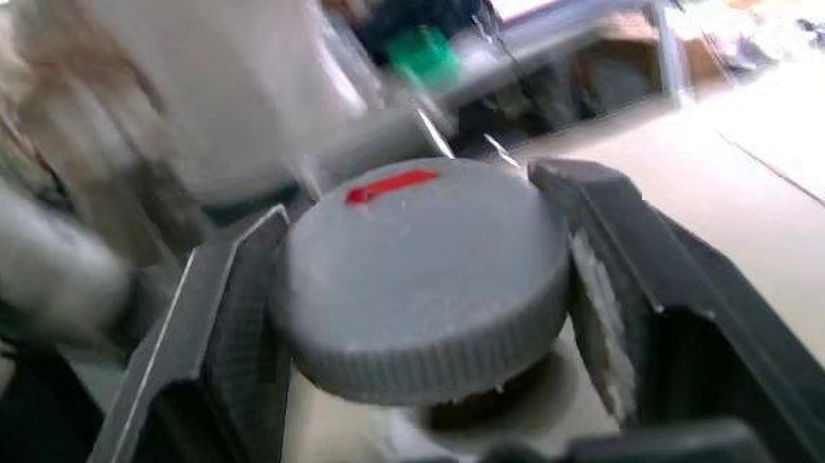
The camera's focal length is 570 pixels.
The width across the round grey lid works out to 4.1cm.
